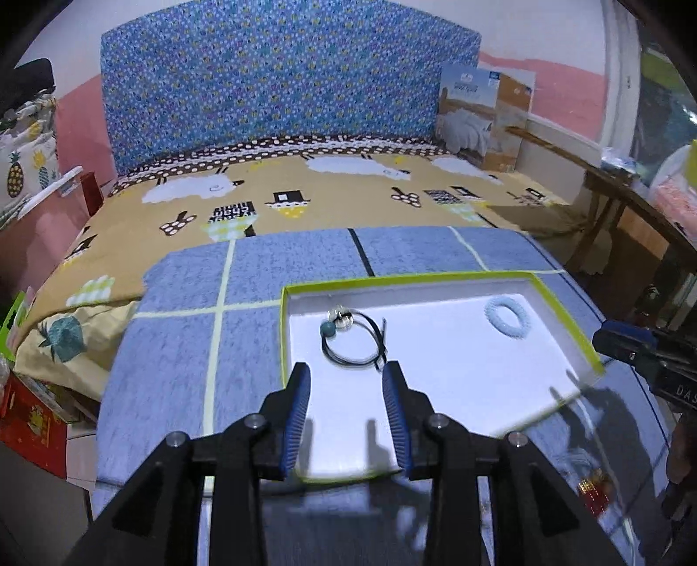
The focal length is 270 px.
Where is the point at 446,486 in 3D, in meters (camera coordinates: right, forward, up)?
(0.024, 0.047, -0.048)

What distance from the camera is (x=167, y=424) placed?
0.140 m

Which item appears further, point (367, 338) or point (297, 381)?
point (367, 338)

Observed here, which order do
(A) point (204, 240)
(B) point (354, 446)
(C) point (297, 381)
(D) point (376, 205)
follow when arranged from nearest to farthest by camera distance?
1. (C) point (297, 381)
2. (B) point (354, 446)
3. (A) point (204, 240)
4. (D) point (376, 205)

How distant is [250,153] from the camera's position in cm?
95.2

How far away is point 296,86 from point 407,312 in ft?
3.957

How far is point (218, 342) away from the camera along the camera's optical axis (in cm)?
20.5

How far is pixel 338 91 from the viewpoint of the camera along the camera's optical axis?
104.3 centimetres

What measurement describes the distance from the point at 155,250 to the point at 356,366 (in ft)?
1.443

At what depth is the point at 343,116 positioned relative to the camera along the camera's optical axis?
3.727 ft

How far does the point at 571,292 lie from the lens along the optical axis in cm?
29.8

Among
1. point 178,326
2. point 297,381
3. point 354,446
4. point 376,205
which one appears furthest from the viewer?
point 376,205

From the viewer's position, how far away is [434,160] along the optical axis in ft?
3.492

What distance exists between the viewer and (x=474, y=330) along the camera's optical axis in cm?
23.3

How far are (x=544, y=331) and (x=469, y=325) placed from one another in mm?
101

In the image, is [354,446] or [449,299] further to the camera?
[449,299]

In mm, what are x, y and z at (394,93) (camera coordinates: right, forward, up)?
(237, 1113, 972)

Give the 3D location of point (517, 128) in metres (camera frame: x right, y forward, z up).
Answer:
(0.384, 0.453, 0.360)

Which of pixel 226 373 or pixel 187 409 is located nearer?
pixel 187 409

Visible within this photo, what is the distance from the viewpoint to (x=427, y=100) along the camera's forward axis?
3.846ft

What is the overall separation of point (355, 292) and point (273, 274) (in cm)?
9.8

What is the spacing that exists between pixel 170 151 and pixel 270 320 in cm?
121.1

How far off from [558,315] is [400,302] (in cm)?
18.1
